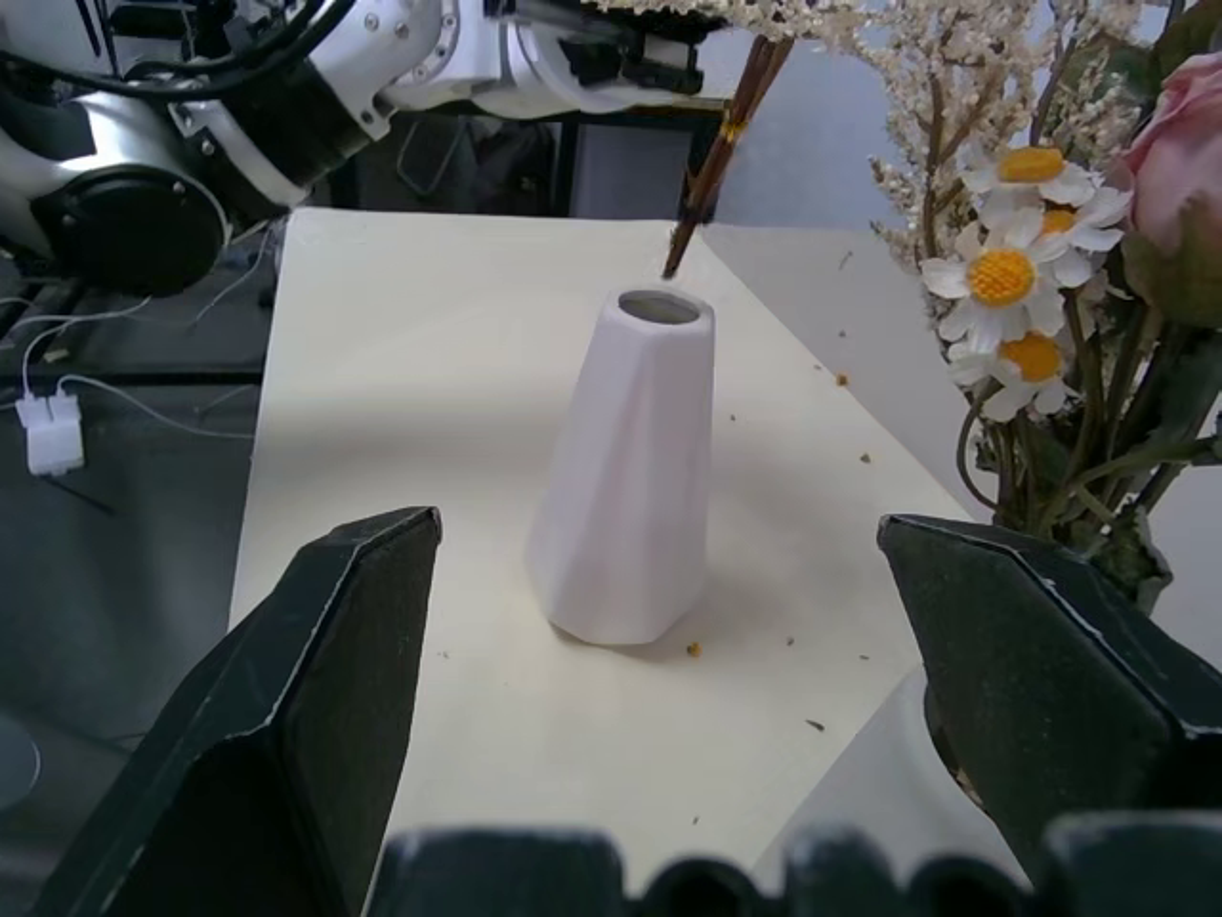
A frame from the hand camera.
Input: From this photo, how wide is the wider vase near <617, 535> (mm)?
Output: Looks like 62 millimeters.
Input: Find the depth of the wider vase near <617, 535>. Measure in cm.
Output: It's roughly 29.4 centimeters from the lens.
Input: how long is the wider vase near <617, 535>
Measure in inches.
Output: I'd guess 5.8 inches.
